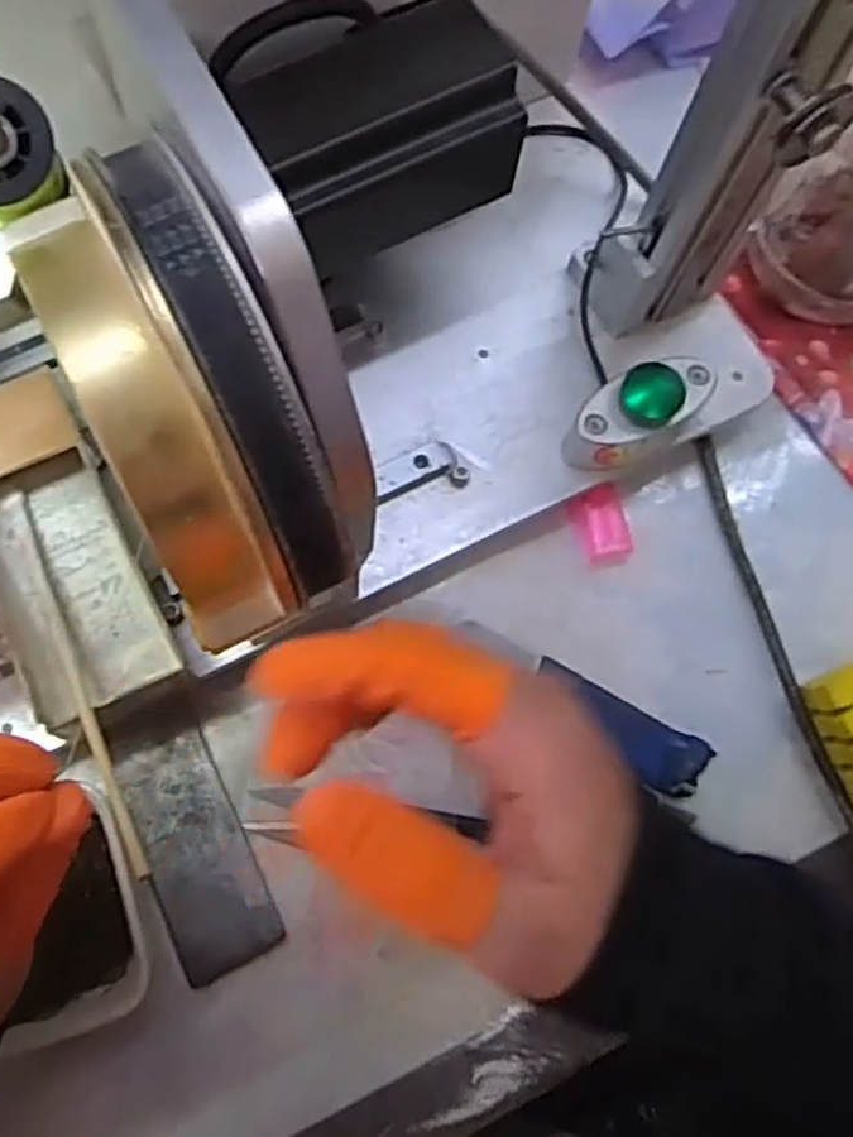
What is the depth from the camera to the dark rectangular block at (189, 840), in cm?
33.5
